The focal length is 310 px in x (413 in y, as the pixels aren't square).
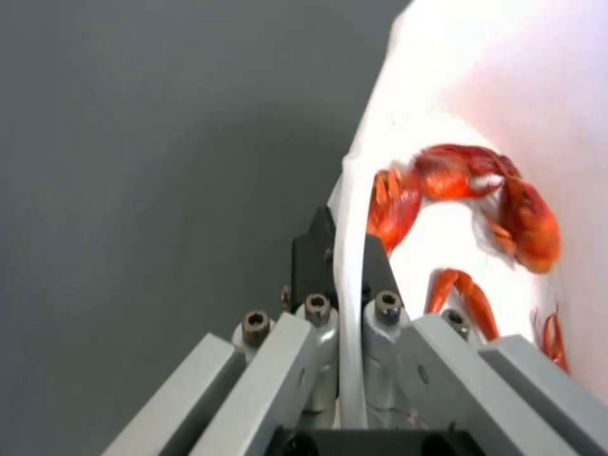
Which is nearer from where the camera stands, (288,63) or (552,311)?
(552,311)

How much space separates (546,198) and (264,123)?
0.665 ft

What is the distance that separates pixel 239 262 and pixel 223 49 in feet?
0.451

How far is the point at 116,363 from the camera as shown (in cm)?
17.2

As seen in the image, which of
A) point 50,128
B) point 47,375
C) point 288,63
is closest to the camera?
point 47,375

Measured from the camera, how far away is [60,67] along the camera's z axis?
0.206 m

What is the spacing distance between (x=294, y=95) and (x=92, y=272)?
0.178 meters

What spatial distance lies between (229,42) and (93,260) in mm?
164

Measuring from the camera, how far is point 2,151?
0.181 metres

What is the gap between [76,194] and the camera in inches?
7.42

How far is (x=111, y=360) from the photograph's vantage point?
0.562 ft

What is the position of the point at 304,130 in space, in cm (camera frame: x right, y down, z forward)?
(0.0, -6.1, 25.6)

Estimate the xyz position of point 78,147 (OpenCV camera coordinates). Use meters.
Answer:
(-0.146, -0.039, 0.196)

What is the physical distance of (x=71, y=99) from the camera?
203 mm

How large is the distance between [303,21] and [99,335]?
254mm

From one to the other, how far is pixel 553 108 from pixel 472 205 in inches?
2.40

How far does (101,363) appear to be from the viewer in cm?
16.9

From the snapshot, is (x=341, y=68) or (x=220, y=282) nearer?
(x=220, y=282)

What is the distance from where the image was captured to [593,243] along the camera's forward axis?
0.185m

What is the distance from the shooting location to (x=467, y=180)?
198 mm

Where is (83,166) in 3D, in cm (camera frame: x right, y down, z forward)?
(-14.1, -3.0, 19.4)

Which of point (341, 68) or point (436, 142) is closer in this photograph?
point (436, 142)

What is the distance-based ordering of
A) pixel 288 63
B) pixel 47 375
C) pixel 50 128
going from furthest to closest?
pixel 288 63
pixel 50 128
pixel 47 375
